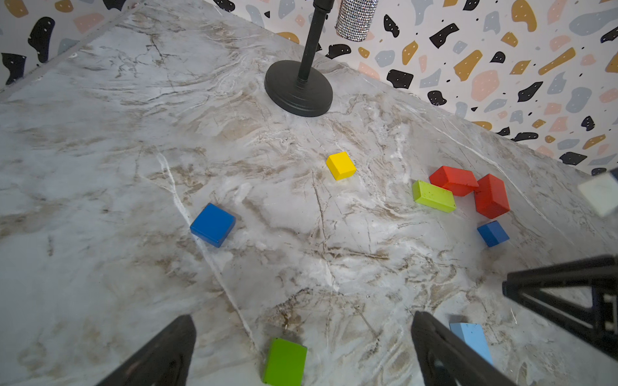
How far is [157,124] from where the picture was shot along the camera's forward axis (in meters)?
0.263

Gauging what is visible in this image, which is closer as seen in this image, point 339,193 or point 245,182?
point 245,182

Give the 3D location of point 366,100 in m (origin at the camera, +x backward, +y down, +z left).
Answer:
(-0.428, -0.162, -0.109)

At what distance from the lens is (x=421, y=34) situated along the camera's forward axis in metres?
0.448

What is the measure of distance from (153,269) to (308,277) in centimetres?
14.1

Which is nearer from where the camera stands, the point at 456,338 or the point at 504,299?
the point at 456,338

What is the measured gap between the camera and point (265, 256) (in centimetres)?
22.3

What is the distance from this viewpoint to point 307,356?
190 millimetres

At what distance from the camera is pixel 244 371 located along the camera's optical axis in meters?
0.171

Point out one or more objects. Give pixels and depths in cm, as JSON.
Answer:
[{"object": "green block", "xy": [285, 363], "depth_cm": 17.0}, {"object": "wood blocks", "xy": [340, 165], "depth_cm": 30.0}]

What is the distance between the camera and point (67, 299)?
6.37 inches

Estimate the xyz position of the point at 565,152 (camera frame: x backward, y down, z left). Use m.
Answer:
(-0.570, -0.095, -0.643)

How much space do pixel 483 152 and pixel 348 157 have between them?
0.345 m

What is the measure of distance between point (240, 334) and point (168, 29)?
1.401 feet

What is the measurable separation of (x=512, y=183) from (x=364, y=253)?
38.7 centimetres

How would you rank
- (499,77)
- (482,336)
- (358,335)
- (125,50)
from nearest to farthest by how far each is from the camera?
(358,335) < (482,336) < (125,50) < (499,77)

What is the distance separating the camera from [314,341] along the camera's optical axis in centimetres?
19.7

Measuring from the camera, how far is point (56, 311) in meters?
0.157
